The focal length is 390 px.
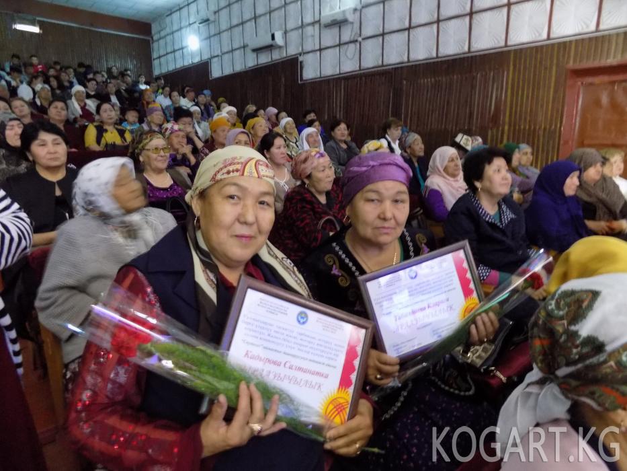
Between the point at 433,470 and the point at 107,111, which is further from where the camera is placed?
the point at 107,111

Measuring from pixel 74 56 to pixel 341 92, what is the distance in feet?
40.8

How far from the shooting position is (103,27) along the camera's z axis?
15.9 meters

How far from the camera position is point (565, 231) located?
3.07m

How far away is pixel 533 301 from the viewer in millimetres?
1754

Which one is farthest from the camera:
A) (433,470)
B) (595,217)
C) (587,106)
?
(587,106)

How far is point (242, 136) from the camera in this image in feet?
15.2

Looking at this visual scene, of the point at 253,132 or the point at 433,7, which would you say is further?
the point at 433,7

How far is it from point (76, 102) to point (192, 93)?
3.29 metres

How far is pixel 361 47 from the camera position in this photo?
8734mm

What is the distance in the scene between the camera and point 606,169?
443cm

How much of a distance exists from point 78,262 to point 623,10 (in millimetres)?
7062

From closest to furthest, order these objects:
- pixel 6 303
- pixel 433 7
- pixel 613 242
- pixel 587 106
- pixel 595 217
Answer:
pixel 613 242 → pixel 6 303 → pixel 595 217 → pixel 587 106 → pixel 433 7

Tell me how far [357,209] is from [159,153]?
82.9 inches

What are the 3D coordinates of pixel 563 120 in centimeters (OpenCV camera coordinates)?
(396, -182, 625)

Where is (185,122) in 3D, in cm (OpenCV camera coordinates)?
(-210, -185, 645)

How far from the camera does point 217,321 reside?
103cm

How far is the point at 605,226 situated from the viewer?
3.59 metres

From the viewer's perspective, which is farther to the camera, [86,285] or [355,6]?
[355,6]

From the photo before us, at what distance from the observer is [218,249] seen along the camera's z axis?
1.12 meters

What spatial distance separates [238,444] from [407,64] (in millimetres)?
8408

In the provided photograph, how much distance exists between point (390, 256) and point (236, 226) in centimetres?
89

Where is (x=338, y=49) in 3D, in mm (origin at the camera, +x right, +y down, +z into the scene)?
(583, -4359, 9258)
